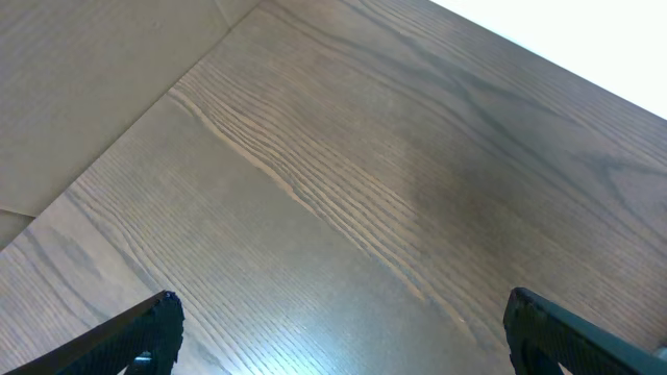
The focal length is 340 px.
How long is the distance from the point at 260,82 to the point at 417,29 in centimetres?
23.8

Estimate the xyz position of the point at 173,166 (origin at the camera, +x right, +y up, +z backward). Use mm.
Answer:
(-218, 29, -452)

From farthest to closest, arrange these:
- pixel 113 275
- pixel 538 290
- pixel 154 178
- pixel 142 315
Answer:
pixel 154 178
pixel 113 275
pixel 538 290
pixel 142 315

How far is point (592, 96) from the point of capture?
1.390 feet

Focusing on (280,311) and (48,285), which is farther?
(48,285)

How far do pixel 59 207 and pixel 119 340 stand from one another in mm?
495

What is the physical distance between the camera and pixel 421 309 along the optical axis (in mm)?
364

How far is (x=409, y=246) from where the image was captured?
387mm

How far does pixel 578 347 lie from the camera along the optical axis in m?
0.065

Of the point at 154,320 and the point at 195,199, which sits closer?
the point at 154,320

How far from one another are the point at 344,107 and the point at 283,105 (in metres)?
0.084

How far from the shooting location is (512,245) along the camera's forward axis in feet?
1.235

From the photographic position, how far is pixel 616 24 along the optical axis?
36.9 cm

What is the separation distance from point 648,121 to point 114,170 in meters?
0.686

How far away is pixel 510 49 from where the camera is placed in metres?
0.458

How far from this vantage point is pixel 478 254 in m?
0.377

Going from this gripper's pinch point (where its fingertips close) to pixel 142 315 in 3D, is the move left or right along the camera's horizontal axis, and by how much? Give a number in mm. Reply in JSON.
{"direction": "left", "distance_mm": 46}

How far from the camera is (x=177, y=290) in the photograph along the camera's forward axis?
397mm

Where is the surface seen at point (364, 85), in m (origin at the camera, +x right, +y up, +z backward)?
(0.039, 0.140, -0.463)

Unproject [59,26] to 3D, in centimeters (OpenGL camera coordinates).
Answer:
(-29.1, 17.0, -35.3)

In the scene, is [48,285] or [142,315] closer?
[142,315]

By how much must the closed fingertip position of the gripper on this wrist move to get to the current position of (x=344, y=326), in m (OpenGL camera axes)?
(0.010, -0.117, -0.271)

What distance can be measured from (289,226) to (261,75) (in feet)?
0.748

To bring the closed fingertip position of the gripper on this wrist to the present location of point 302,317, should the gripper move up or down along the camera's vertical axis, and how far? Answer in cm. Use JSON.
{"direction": "down", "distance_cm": 10.9}

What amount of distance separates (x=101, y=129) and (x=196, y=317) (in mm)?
283

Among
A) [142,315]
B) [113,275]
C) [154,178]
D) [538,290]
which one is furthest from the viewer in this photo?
[154,178]

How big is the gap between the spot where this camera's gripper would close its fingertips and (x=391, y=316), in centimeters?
29.6
